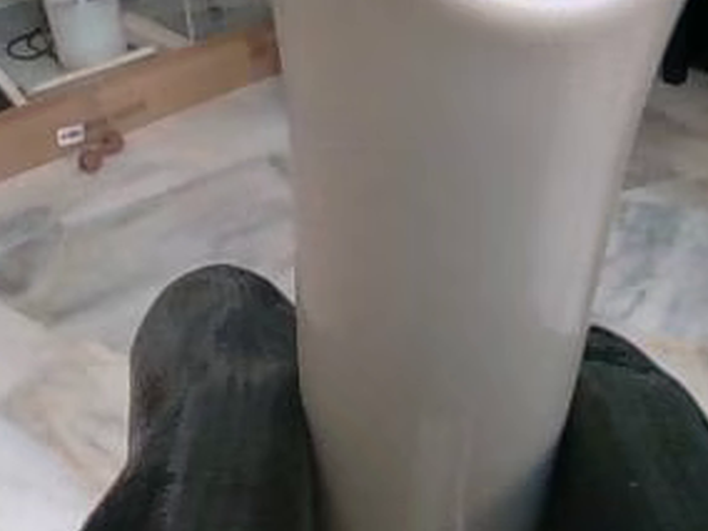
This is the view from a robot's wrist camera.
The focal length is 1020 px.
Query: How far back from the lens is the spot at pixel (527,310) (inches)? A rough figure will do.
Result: I'd say 3 inches.
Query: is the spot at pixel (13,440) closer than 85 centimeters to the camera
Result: no
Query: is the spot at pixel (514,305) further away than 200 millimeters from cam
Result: no
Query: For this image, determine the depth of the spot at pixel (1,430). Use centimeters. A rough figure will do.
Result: It's roughly 118 centimeters from the lens.
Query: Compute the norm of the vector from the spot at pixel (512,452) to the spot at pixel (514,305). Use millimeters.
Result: Roughly 13 millimeters in a straight line.
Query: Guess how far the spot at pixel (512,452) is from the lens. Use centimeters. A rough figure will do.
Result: 7 centimeters or so.
